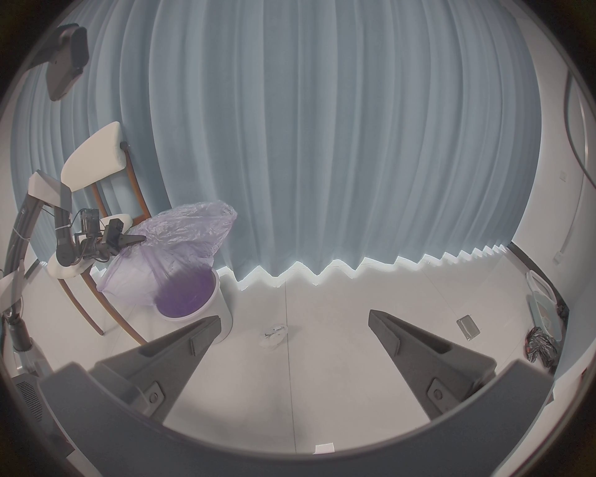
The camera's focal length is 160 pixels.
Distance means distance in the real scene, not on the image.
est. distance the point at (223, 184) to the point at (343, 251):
58 cm
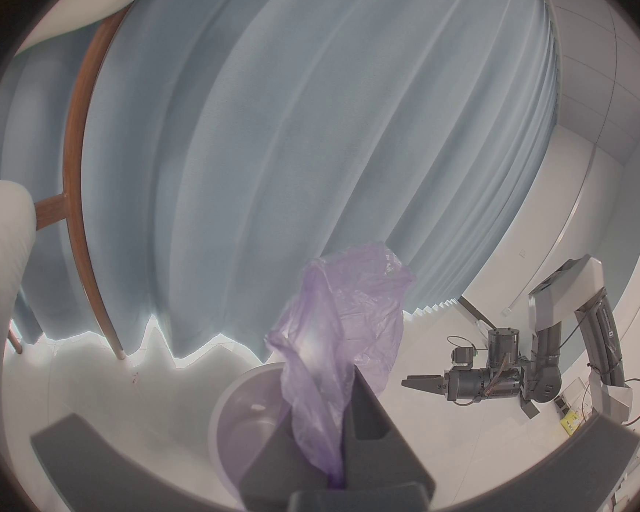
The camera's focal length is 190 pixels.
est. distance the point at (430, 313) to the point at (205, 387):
157 cm
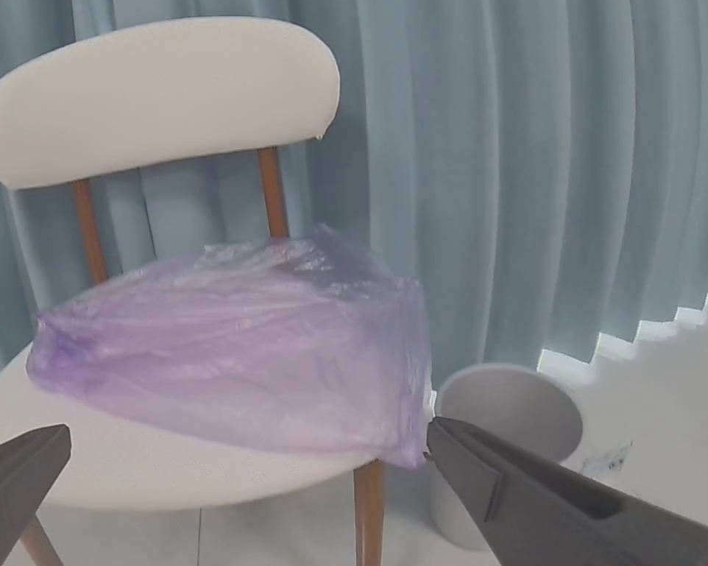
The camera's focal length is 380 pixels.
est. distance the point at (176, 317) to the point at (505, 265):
68 cm
